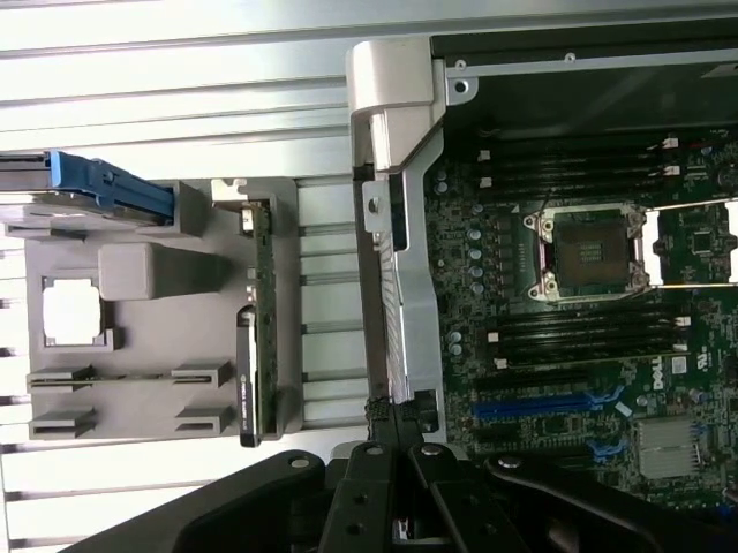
> Please identify which of the spot at [481, 430] and the spot at [436, 383] is nearest the camera.
The spot at [436, 383] sits closer.
> What's the distance to the spot at [338, 233] from the camera position? Report lengths in centimetres.
It's roughly 37.2 cm from the lens.
> Distance, the spot at [436, 383] to the spot at [338, 233]? Report lengths in centimetres.
Somewhere around 19.5 cm.
> Between the spot at [78, 376] and the spot at [481, 430], how far is it? Report lengths in centimetres.
They're about 31.6 cm apart.
> For this image, determine the depth of the spot at [316, 361]. Report lengths in centimetres.
It's about 37.4 cm away.
> How far from the spot at [457, 330] is the spot at [657, 236]? Report lengths in centimetres.
About 16.8 cm apart.
